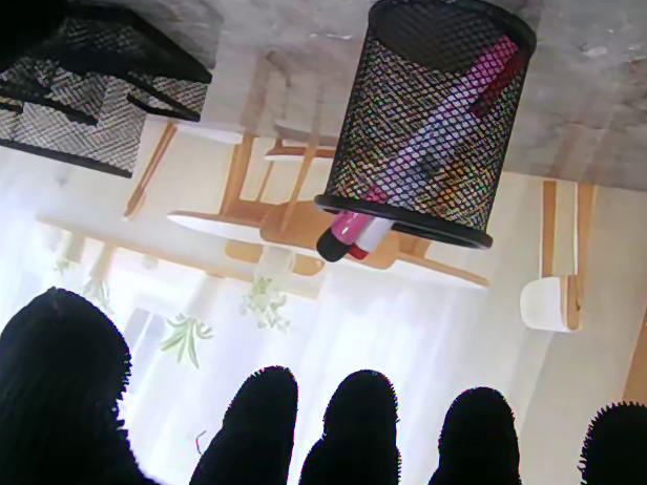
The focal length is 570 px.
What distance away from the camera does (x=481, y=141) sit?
0.268 metres

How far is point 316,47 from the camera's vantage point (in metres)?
0.356

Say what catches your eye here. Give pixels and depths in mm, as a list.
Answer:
- pink marker (414, 153): 266 mm

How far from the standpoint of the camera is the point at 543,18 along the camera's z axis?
25.0cm

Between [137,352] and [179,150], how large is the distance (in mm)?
270

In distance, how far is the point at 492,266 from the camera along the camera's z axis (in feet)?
1.728

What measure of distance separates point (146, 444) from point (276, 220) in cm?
28.5

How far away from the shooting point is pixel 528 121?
0.388m

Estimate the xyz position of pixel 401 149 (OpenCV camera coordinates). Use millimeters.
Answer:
(36, -42, 267)

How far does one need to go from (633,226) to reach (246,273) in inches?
15.33

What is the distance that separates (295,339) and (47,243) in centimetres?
44.6

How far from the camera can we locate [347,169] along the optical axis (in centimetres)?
27.5

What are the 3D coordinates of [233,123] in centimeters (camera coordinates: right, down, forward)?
(-9.9, -13.2, 65.6)

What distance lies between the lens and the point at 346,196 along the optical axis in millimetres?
265

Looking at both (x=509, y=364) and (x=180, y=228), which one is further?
(x=180, y=228)

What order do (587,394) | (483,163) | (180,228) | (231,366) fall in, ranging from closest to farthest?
1. (483,163)
2. (587,394)
3. (231,366)
4. (180,228)

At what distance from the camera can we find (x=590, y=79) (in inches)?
11.74

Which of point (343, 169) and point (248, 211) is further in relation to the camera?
point (248, 211)
